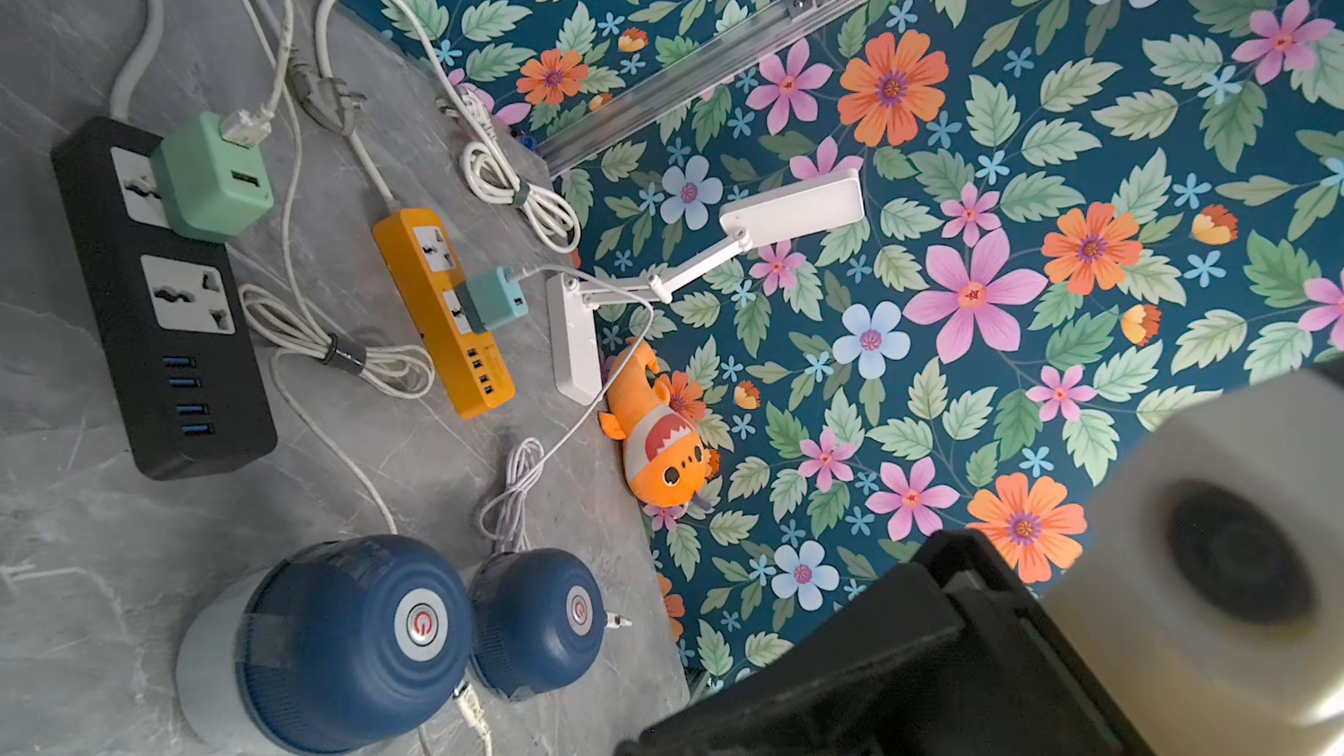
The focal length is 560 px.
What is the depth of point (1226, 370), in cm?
59.3
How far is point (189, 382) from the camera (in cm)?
26.7
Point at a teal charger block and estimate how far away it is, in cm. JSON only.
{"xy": [212, 179], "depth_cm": 25.9}
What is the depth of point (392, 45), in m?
0.524
